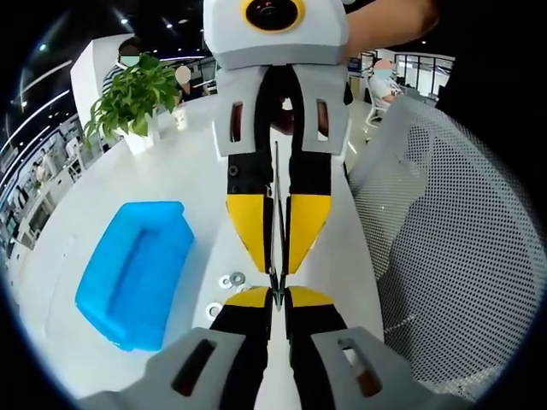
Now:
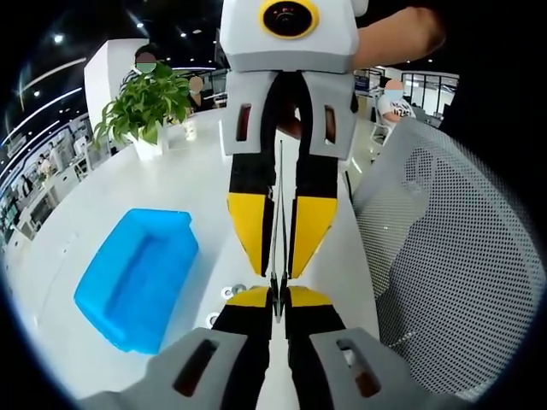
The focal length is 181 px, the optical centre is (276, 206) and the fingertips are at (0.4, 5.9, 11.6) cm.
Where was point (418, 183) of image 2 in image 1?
[416, 162]
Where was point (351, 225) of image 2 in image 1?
[349, 208]
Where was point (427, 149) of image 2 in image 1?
[425, 127]
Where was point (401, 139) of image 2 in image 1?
[397, 119]
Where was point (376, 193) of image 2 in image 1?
[373, 173]
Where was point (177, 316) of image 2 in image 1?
[176, 307]
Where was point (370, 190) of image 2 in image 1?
[366, 170]
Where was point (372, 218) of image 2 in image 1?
[369, 198]
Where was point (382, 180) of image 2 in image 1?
[378, 160]
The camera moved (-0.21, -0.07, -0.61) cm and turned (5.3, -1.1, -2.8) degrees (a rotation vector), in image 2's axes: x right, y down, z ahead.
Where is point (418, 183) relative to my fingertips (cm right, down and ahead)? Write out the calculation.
Same point in image 1: (416, 162)
Lens distortion: too large to triangulate
Estimated depth ≈ 17.4 cm
Right of the camera ≈ 17.7 cm
Down from the camera ≈ -2.9 cm
Offset = (right, down, depth) - fingertips = (17.7, -2.9, 17.4) - (0.4, 5.9, 11.6) = (17.3, -8.8, 5.8) cm
Would closing now pinch that exact spot? no
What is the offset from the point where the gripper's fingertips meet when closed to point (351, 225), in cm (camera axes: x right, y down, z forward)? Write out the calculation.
Same point in image 1: (349, 208)
Lens distortion: small
With the camera's turn undone = (349, 208) rotated by (-5.3, 1.1, 2.8) degrees = (353, 229)
Disparity in y = 229 - 225 = 4 px, too small to triangulate
Estimated depth ≈ 23.7 cm
Right of the camera ≈ 10.5 cm
Down from the camera ≈ 2.7 cm
Offset = (right, down, depth) - fingertips = (10.5, 2.7, 23.7) - (0.4, 5.9, 11.6) = (10.1, -3.2, 12.1) cm
Would closing now pinch that exact spot? no
